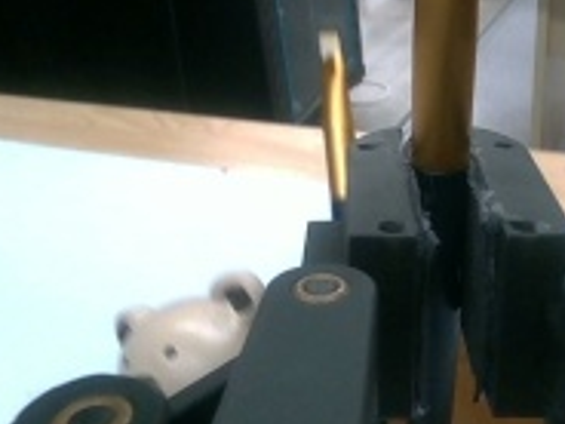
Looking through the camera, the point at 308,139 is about 45 centimeters away.
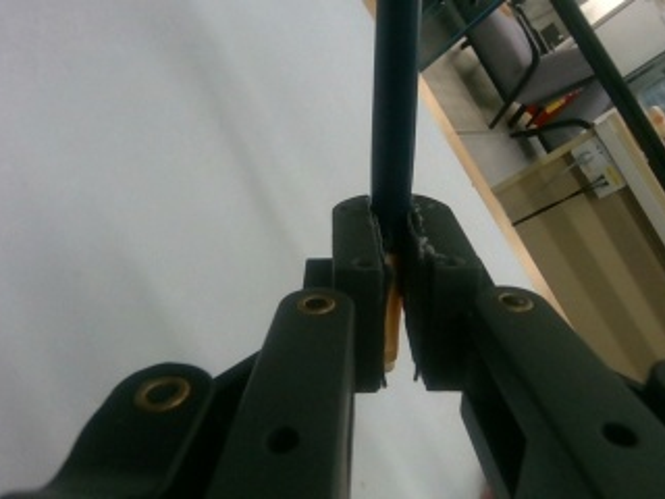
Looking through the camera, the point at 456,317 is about 8 centimeters away.
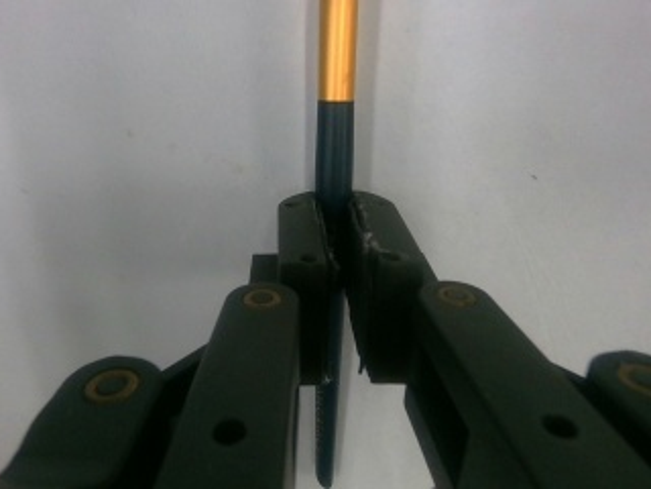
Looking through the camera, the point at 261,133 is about 10 centimeters away.
